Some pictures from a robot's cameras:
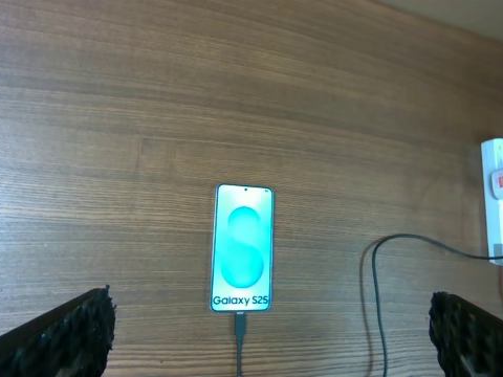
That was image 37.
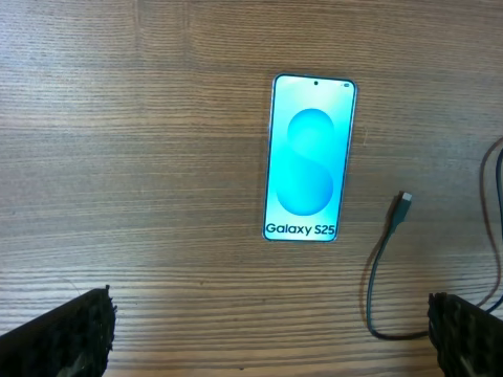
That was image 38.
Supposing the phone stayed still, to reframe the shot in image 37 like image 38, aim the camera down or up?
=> Down
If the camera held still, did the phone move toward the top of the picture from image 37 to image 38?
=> Yes
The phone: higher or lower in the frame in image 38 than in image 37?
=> Higher
